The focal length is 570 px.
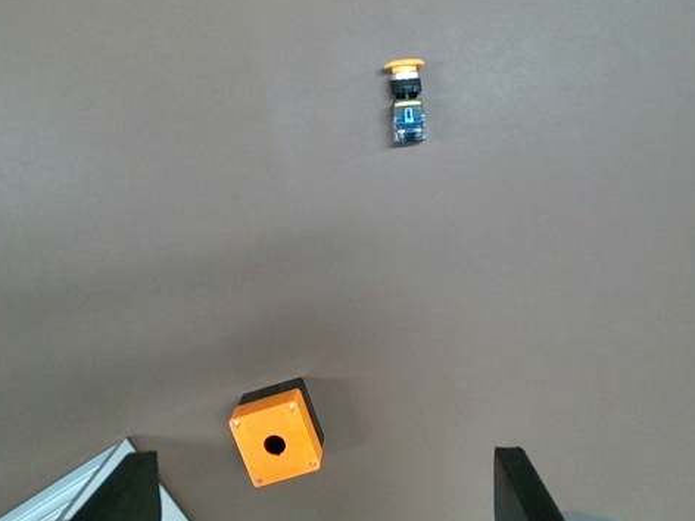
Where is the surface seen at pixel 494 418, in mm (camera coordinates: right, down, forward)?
(162, 175, 627)

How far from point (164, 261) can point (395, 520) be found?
0.392 m

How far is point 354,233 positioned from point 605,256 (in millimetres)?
265

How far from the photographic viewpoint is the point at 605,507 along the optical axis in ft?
2.111

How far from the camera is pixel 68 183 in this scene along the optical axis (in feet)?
1.954

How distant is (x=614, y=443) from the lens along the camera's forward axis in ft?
2.059

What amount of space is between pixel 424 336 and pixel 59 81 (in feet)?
1.500

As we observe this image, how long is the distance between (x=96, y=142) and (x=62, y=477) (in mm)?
384

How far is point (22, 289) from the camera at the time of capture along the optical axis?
0.620 meters

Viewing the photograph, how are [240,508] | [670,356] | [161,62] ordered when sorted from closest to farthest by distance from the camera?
[161,62], [670,356], [240,508]

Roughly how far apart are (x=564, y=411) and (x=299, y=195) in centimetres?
37.3

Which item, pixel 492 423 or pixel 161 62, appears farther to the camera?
pixel 492 423

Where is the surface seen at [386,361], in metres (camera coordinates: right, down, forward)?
(0.043, 0.109, 0.619)

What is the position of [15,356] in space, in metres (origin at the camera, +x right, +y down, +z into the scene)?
(-0.365, 0.106, 0.635)

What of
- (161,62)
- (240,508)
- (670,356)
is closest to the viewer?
(161,62)

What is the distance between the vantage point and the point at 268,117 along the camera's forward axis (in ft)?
1.884

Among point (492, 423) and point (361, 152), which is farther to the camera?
point (492, 423)

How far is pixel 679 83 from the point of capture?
1.807 feet

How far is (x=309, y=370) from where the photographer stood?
2.050 feet

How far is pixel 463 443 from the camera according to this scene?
0.635 metres

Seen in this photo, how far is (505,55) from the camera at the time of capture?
55.3cm

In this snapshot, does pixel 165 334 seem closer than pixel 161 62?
No

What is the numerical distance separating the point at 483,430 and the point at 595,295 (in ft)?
0.630
